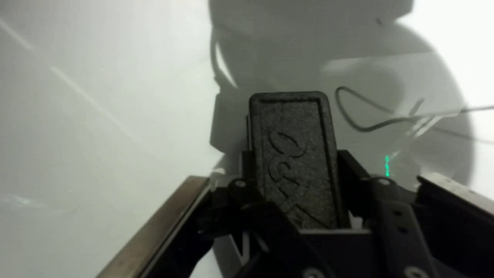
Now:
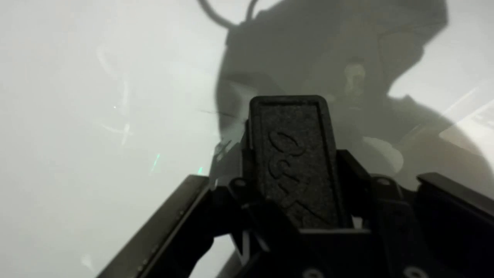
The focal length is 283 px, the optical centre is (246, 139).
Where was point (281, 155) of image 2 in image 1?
moved
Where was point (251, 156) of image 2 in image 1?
on the gripper
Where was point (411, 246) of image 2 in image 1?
on the gripper
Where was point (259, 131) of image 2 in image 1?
moved
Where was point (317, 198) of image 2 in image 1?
moved
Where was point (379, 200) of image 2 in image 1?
on the gripper
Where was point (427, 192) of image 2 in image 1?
on the gripper
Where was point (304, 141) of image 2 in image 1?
moved
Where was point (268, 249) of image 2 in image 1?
on the gripper
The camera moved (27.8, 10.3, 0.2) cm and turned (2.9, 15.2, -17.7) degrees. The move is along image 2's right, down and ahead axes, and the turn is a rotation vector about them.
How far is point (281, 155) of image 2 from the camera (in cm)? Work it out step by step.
Same point in image 1: it moved, so can't triangulate
Estimated depth ≈ 15.3 cm
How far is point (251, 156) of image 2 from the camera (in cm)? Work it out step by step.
Same point in image 1: it moves with the camera, so can't triangulate
Estimated depth ≈ 15.2 cm
